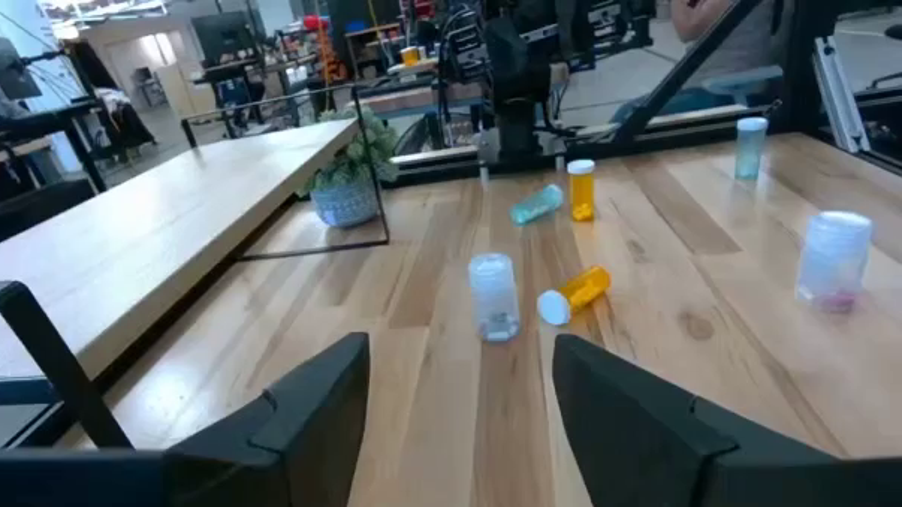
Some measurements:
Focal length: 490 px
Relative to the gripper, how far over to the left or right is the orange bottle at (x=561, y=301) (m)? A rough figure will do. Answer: Right by 0.09 meters
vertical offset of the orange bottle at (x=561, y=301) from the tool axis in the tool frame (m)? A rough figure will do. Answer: Down by 0.09 meters
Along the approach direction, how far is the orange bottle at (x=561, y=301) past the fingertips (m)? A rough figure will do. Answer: 0.24 meters
